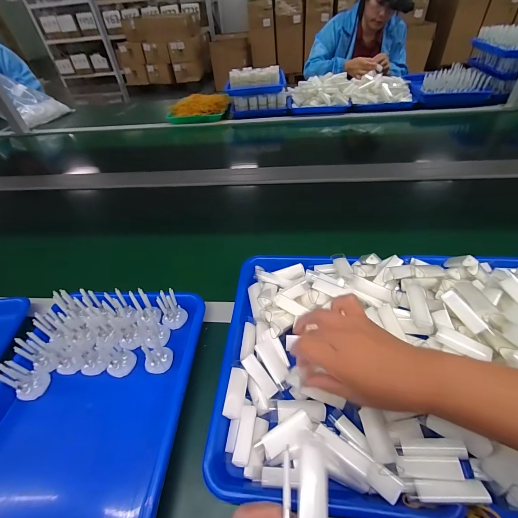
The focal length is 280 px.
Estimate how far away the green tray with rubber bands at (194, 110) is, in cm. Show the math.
Opposite edges: (169, 110), (228, 107)
True size ≈ 25.2 cm
Size in the image = √((228 - 169)² + (110 - 107)²) = 59 px
Distance from the camera = focal length × true size / size in the image = 280 × 25.2 / 59 = 119.6 cm
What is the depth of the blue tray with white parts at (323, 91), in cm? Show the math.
Opposite edges: (289, 99), (348, 97)
True size ≈ 24.5 cm
Size in the image = √((348 - 289)² + (99 - 97)²) = 59 px
Distance from the camera = focal length × true size / size in the image = 280 × 24.5 / 59 = 116.3 cm
